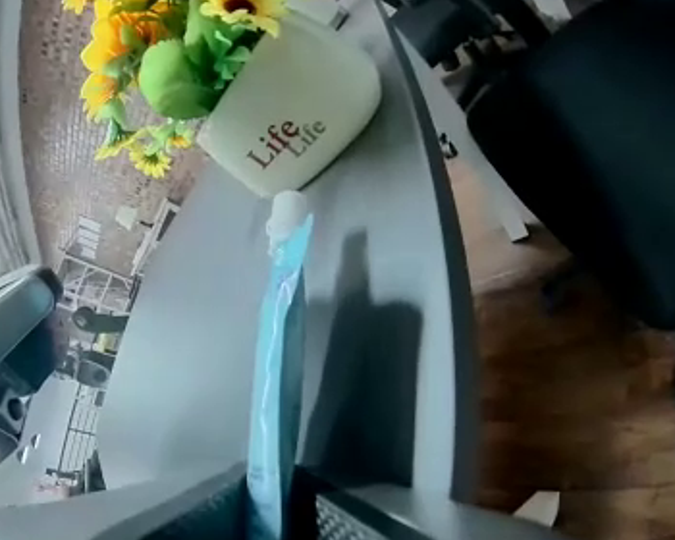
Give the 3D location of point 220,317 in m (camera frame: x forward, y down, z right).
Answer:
(0.220, 0.037, -0.094)

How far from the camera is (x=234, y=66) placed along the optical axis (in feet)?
0.432

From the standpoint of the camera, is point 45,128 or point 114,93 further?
point 45,128

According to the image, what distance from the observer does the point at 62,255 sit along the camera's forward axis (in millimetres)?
3361

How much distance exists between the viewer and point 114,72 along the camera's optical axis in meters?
0.119

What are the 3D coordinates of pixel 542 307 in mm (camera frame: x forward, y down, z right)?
(689, 80, 527)

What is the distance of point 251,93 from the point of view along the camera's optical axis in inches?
6.06

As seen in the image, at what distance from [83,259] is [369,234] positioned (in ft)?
16.834

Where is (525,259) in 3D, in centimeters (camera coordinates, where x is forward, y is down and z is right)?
(75.9, -4.0, 51.3)

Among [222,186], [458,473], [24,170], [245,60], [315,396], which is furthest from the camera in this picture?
[24,170]

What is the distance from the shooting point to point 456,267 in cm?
10.5

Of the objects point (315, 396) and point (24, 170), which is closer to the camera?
point (315, 396)

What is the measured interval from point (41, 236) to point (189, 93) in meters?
5.002

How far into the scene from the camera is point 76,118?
168.3cm

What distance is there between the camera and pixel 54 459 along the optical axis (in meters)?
3.406

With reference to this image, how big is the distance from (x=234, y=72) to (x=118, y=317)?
8.488ft

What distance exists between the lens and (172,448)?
7.45 inches

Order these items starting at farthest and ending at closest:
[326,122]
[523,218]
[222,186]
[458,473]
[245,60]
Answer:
1. [523,218]
2. [222,186]
3. [326,122]
4. [245,60]
5. [458,473]

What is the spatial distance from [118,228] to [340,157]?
3800 millimetres

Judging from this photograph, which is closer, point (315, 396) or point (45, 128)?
point (315, 396)

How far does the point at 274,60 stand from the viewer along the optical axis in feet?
0.472

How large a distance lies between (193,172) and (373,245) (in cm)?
268.2

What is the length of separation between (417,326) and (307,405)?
59mm
